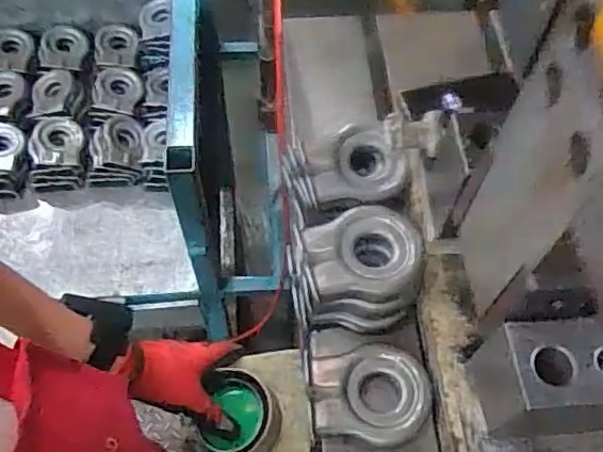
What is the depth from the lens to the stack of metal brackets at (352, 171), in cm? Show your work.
Edges: (286, 172), (405, 158)
Actual size across the view ≈ 13.3 cm
Size in the image = √((405 − 286)² + (172 − 158)²) = 120 px
Focal length ≈ 610 px
Depth = focal length × actual size ÷ size in the image = 610 × 13.3 ÷ 120 = 67.6 cm
